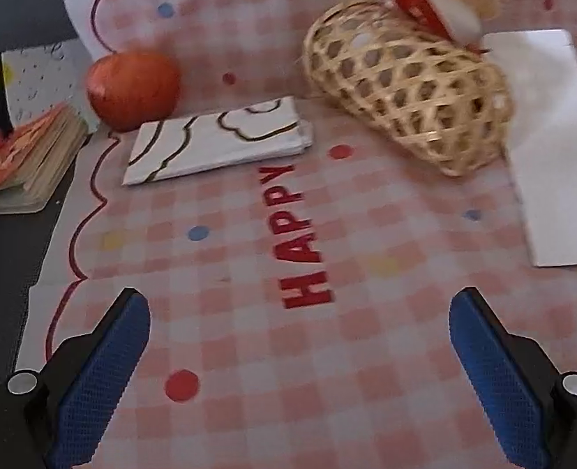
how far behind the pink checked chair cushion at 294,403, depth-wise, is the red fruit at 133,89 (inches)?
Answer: 6.0 inches
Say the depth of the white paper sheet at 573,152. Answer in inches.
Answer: 8.8 inches
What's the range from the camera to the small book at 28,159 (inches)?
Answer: 10.0 inches
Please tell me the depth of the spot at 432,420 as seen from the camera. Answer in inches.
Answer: 5.7 inches
